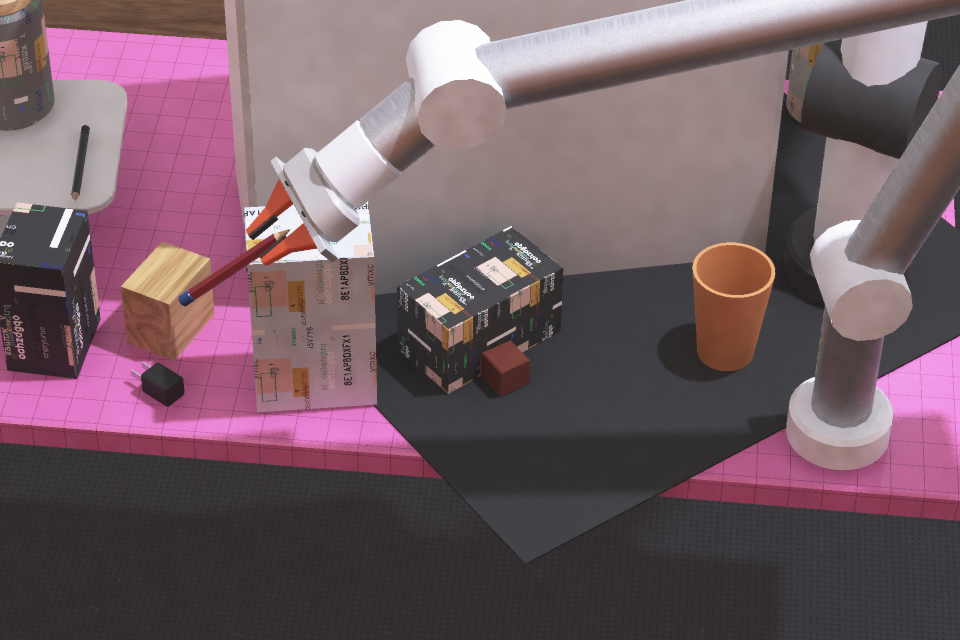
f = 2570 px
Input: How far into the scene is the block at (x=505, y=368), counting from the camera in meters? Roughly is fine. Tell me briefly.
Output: Somewhere near 2.1m.
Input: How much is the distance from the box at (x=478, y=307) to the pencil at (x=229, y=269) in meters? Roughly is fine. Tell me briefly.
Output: Around 0.3m, point to point.
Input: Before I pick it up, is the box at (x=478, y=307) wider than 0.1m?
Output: No.
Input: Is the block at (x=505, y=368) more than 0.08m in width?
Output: No.
